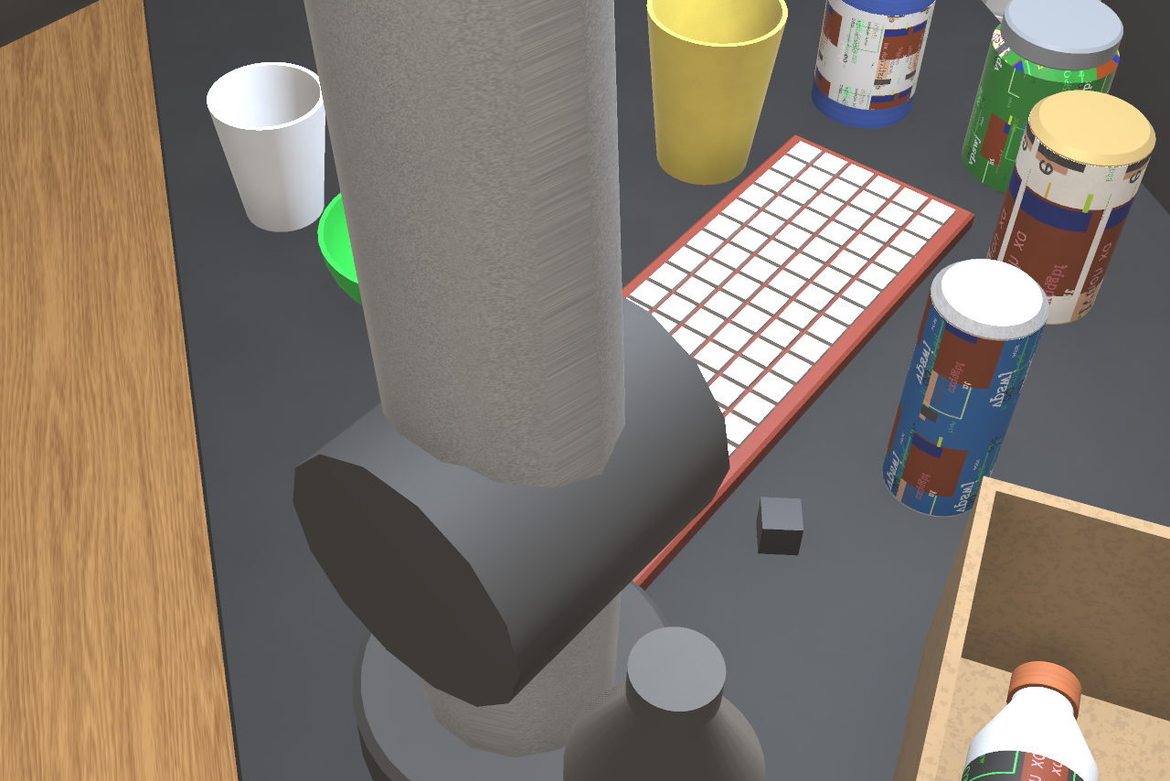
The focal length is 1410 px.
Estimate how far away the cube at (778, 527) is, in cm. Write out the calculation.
Actual size: about 2.7 cm
Edges: (778, 553), (780, 497)
Apparent size = sqrt((780 - 778)^2 + (553 - 497)^2) = 56 px
Depth = focal length * actual size / apparent size = 1410 * 2.7 / 56 = 68.0 cm
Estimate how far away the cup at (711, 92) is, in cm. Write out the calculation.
Actual size: about 6.9 cm
Edges: (653, 92), (766, 92)
Apparent size = 766 - 653 = 113 px
Depth = focal length * actual size / apparent size = 1410 * 6.9 / 113 = 86.1 cm
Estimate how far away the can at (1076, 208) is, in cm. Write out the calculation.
Actual size: about 6.5 cm
Edges: (1009, 182), (1122, 226)
Apparent size = sqrt((1122 - 1009)^2 + (226 - 182)^2) = 121 px
Depth = focal length * actual size / apparent size = 1410 * 6.5 / 121 = 75.7 cm
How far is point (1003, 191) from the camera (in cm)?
89.2
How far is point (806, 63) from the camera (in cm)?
99.9
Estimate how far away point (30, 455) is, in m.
1.964
